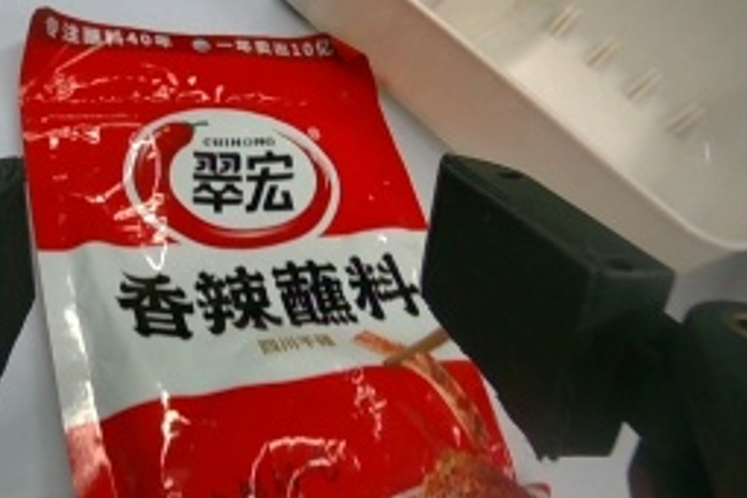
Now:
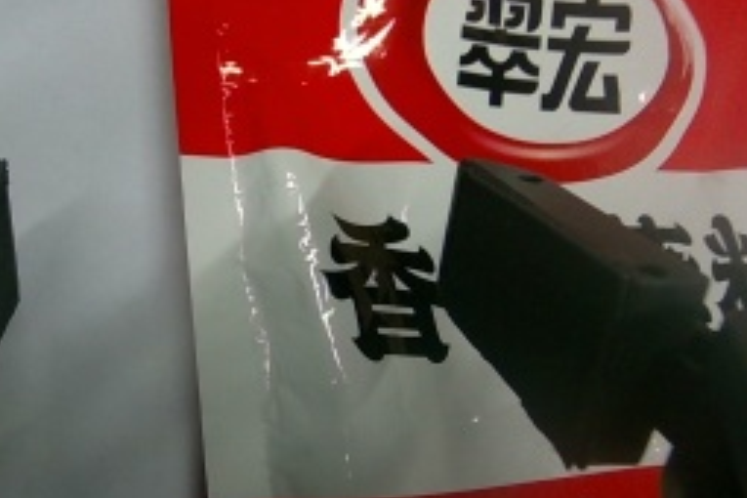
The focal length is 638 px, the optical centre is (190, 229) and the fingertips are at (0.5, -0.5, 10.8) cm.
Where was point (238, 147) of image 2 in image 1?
[68, 243]
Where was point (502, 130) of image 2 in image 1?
[224, 224]
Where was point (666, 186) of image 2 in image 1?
[322, 243]
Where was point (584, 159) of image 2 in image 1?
[275, 235]
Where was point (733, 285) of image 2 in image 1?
[363, 290]
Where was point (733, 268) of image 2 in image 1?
[362, 281]
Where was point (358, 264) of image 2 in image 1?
[137, 294]
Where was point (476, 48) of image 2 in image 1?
[202, 184]
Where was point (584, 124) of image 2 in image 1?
[273, 217]
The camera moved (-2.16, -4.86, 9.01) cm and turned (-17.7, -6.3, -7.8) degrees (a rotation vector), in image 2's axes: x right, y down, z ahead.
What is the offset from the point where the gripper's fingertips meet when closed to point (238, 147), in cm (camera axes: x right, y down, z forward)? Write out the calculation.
Same point in image 1: (68, 243)
Lens distortion: small
Without the rotation = (68, 243) rotated by (17.7, 6.3, 7.8) degrees = (149, 30)
Disparity in y = 30 − 147 = -117 px
Pixels from centre = 30 − 229 = -199 px
Depth = (focal length × move down − pixels from centre × move ahead) / disparity = (638 × (-4.86) − (-199) × 9.01) / (-117) = (-3100.68 − (-1792.99)) / (-117) = -1307.69 / (-117) = 11.2 cm
Right of the camera = (x − centre x) × depth / focal length = (238 − 190) × 11.2 / 638 = 0.8 cm
Down from the camera = (y − centre y) × depth / focal length = (147 − 229) × 11.2 / 638 = -1.4 cm
Offset = (right, down, depth) − fingertips = (0.8, -1.4, 11.2) − (0.5, -0.5, 10.8) = (0.3, -0.9, 0.4) cm
Would the fingertips close on that exact spot? maybe
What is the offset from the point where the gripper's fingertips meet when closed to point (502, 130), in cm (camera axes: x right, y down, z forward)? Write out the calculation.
Same point in image 1: (224, 224)
Lens distortion: small
Without the rotation = (224, 224) rotated by (17.7, 6.3, 7.8) degrees = (313, 29)
Disparity in x = 313 − 502 = -189 px
Pixels from centre = 313 − 190 = 123 px
Depth = (focal length × move right − pixels from centre × move ahead) / disparity = (638 × (-2.16) − 123 × 9.01) / (-189) = (-1378.08 − 1108.23) / (-189) = -2486.31 / (-189) = 13.2 cm
Right of the camera = (x − centre x) × depth / focal length = (502 − 190) × 13.2 / 638 = 6.5 cm
Down from the camera = (y − centre y) × depth / focal length = (130 − 229) × 13.2 / 638 = -2.0 cm
Offset = (right, down, depth) − fingertips = (6.5, -2.0, 13.2) − (0.5, -0.5, 10.8) = (6.0, -1.5, 2.4) cm
Would the fingertips close on that exact spot? no
